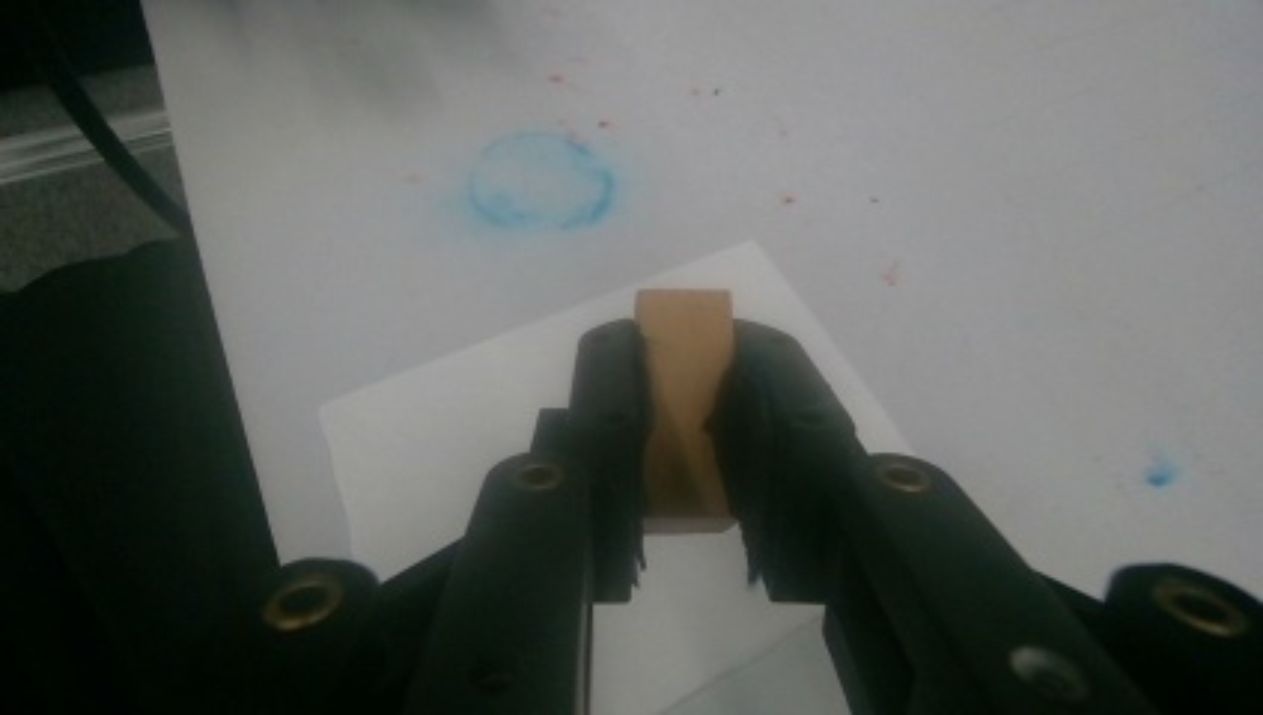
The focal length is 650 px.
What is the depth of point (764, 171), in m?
0.231
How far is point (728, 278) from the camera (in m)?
0.206
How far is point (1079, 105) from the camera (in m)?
0.267
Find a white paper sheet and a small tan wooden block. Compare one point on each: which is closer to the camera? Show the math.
White paper sheet: pixel (424, 430), depth ≈ 17.3 cm
Small tan wooden block: pixel (680, 317), depth ≈ 10.4 cm
Comparison: 10.4 < 17.3
Closer to the camera: small tan wooden block
